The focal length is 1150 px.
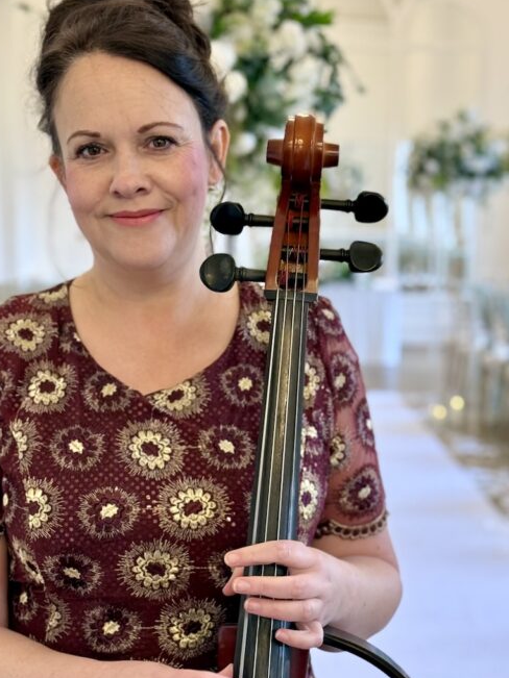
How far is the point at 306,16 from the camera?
12.7 ft

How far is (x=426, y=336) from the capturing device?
1445 cm

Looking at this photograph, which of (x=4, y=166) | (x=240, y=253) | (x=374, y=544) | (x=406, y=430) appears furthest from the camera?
(x=4, y=166)

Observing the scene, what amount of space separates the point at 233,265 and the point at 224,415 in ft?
0.61

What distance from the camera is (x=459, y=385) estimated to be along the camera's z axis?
10.1 m

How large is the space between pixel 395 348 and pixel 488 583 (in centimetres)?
718

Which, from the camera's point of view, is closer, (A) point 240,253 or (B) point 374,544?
(B) point 374,544

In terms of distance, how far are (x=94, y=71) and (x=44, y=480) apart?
0.39 metres

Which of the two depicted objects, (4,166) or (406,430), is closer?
(406,430)

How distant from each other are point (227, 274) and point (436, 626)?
129 inches

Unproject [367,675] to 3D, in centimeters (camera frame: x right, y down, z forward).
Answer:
(35, 105, 352)

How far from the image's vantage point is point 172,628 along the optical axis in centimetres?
107

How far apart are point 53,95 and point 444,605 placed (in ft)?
11.3

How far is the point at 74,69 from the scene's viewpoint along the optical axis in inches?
43.0

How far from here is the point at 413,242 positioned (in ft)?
47.4

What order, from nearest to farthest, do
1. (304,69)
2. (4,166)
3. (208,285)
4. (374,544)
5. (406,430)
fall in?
1. (208,285)
2. (374,544)
3. (304,69)
4. (406,430)
5. (4,166)

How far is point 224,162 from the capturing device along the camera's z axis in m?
1.25

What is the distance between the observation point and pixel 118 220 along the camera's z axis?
108 cm

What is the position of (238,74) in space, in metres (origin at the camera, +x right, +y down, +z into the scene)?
(-0.05, -0.84, 3.68)

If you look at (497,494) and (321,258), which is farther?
(497,494)

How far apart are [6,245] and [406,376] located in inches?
199

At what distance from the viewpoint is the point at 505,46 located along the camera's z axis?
14.3 m

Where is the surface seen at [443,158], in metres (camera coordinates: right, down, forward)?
(1.83, -1.74, 11.16)
